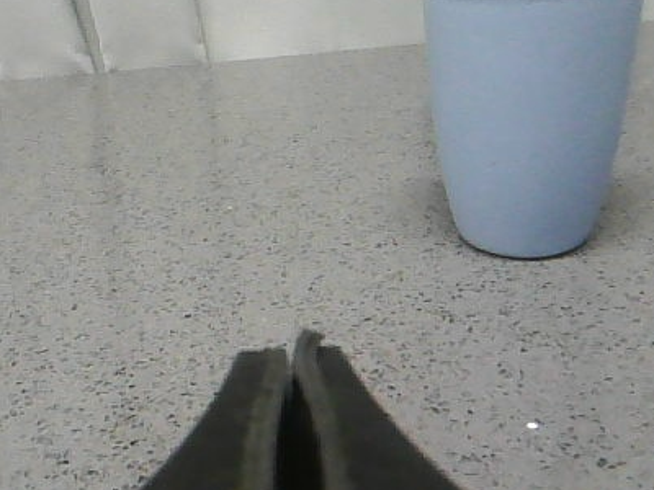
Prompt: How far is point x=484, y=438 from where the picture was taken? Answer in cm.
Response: approx. 23.4 centimetres

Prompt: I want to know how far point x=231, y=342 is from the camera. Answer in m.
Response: approx. 0.287 metres

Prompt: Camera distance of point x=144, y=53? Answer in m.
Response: approx. 0.666 metres

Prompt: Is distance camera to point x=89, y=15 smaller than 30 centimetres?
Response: no

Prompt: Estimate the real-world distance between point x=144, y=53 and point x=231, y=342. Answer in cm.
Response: approx. 44.3 centimetres

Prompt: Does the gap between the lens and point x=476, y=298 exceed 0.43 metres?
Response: no

